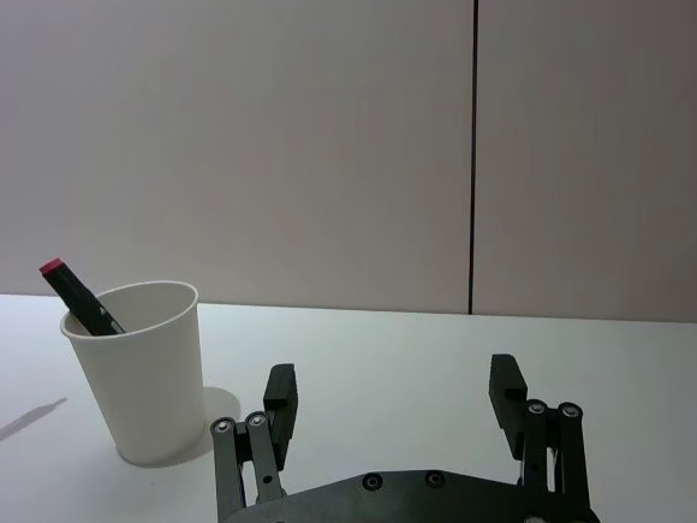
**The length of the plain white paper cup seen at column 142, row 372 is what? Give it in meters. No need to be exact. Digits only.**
0.13

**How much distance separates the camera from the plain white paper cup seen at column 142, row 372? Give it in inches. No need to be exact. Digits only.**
12

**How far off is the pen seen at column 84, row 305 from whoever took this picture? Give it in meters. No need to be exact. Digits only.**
0.32

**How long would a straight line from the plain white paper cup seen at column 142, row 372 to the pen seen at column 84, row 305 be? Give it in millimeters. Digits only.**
62

